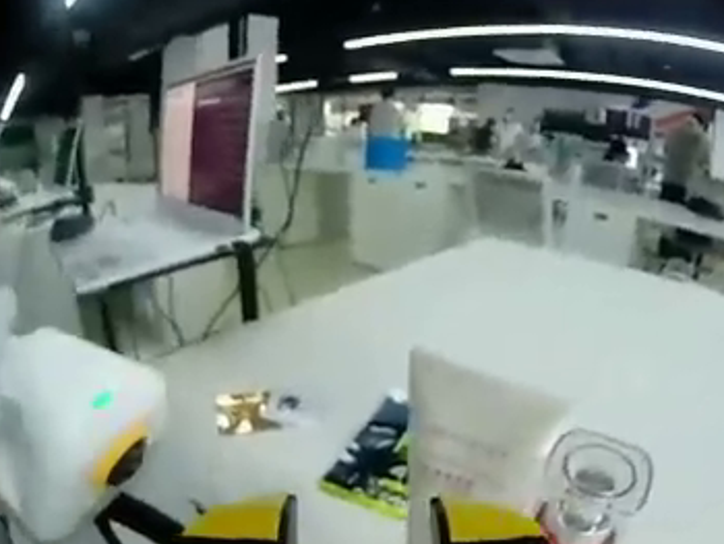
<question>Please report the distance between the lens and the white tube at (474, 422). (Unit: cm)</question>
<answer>14 cm.</answer>
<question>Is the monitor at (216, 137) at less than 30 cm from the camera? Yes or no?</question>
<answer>no</answer>
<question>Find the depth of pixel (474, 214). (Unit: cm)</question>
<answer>Looks like 213 cm.</answer>
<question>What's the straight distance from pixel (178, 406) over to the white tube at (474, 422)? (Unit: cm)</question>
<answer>Straight line: 38 cm.</answer>
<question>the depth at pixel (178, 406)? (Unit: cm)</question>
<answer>42 cm.</answer>
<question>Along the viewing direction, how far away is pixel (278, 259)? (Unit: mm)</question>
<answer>Around 3484 mm.</answer>
